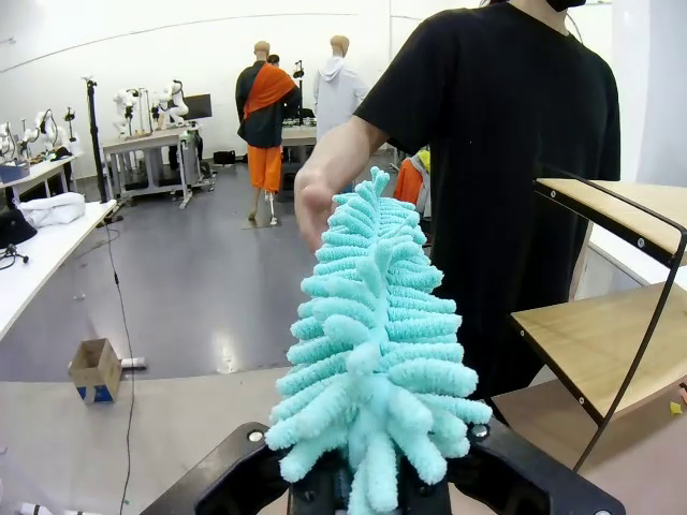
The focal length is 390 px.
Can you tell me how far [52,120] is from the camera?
11.783 feet

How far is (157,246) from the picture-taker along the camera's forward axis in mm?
3127

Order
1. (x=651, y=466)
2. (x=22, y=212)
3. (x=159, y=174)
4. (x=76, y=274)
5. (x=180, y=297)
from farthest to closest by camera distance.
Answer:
(x=159, y=174), (x=76, y=274), (x=180, y=297), (x=22, y=212), (x=651, y=466)

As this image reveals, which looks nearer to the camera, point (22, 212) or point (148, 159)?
point (22, 212)

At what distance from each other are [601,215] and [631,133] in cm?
181.3

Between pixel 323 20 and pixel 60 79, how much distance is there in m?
4.197

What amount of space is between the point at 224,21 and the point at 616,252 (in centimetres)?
576.8

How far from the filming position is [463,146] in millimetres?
594

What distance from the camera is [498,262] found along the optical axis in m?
0.642

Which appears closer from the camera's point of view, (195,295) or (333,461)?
(333,461)

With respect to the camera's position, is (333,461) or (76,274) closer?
(333,461)

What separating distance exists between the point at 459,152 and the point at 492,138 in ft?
0.193

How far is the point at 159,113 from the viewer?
372.8cm

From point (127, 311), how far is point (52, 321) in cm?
58.4

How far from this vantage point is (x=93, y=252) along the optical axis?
2984 millimetres

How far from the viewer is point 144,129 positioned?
163.40 inches

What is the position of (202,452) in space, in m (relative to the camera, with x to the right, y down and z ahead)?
(-0.564, 0.744, 1.339)

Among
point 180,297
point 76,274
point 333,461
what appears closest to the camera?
point 333,461

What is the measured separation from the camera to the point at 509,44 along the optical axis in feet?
1.746

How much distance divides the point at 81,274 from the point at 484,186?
312.5 cm

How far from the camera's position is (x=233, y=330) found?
2093 millimetres

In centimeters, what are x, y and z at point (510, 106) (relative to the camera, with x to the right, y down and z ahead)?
(26.2, -24.9, 54.7)

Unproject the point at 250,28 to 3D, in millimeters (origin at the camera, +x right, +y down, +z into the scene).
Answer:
(-1403, -3479, 4918)
